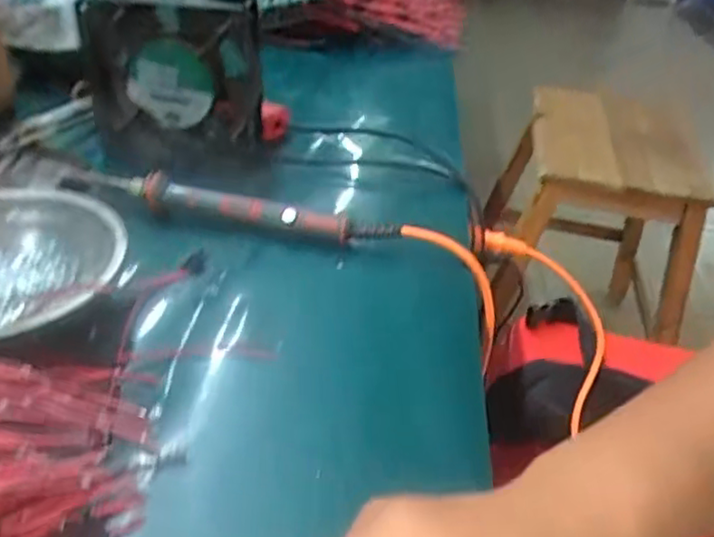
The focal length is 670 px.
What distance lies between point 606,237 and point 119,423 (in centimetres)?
135.6

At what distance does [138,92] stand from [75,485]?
0.976 feet

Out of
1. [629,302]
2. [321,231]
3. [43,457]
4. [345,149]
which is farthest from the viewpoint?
[629,302]

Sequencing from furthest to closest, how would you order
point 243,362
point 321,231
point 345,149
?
point 345,149, point 321,231, point 243,362

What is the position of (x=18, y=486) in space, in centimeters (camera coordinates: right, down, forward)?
(-13.8, 8.9, 27.4)

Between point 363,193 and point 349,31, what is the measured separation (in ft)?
1.001

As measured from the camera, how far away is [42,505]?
271 millimetres

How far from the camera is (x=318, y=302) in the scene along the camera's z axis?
1.301ft

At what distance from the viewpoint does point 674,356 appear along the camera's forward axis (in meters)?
0.767

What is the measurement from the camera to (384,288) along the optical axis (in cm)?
42.1

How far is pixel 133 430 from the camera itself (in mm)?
306

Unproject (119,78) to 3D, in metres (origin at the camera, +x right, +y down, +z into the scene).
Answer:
(-0.171, -0.137, 0.482)

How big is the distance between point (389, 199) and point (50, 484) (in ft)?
1.074

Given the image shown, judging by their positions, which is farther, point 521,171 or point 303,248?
point 521,171

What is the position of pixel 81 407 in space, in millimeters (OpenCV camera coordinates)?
(-126, 63, 304)

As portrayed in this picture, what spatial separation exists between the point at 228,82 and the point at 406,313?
227 millimetres

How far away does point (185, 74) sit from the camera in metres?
0.466

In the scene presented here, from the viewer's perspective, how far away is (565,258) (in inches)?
59.31

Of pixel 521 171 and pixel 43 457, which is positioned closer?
pixel 43 457

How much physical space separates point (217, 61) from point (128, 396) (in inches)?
10.51

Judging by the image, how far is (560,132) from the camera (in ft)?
4.162

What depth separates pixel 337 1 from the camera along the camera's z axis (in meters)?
0.743

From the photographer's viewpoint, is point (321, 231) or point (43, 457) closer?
point (43, 457)
